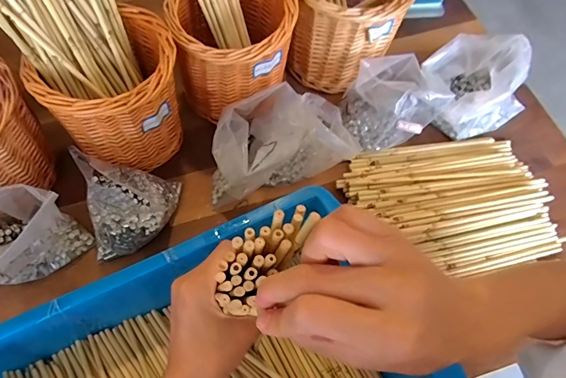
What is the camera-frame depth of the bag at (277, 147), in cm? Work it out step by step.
Edges: (212, 204), (356, 140)
Actual size parallel to the image plane ≈ 21.9 cm
Size in pixels = sqrt((356 - 212)^2 + (204 - 140)^2) = 158 px
Focal length ≈ 390 px
Distance = focal length * actual size / size in pixels = 390 * 21.9 / 158 = 54.1 cm
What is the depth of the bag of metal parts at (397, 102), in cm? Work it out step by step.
Edges: (347, 130), (417, 60)
Actual size parallel to the image plane ≈ 14.0 cm
Size in pixels = sqrt((417 - 347)^2 + (130 - 60)^2) = 99 px
Distance = focal length * actual size / size in pixels = 390 * 14.0 / 99 = 55.2 cm
